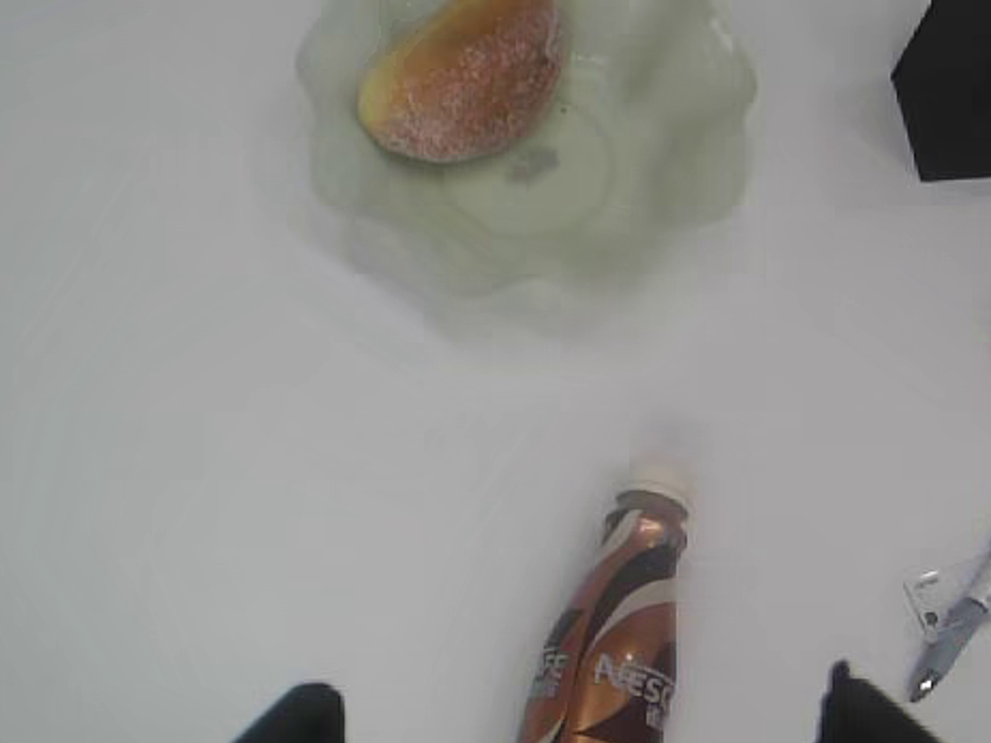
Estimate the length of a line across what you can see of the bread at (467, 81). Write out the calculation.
Real size ≈ 9.5 cm
Opposite edges: (362, 81), (557, 81)
Size in pixels = 557 - 362 = 195 px
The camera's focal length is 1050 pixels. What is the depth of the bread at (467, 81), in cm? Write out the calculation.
Distance from the camera = focal length × real size / size in pixels = 1050 × 9.5 / 195 = 51.2 cm
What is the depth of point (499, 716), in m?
0.46
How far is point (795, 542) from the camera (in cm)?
49.5
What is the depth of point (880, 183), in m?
0.57
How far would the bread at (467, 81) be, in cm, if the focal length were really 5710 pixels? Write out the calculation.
Distance from the camera = focal length × real size / size in pixels = 5710 × 9.5 / 195 = 278.2 cm
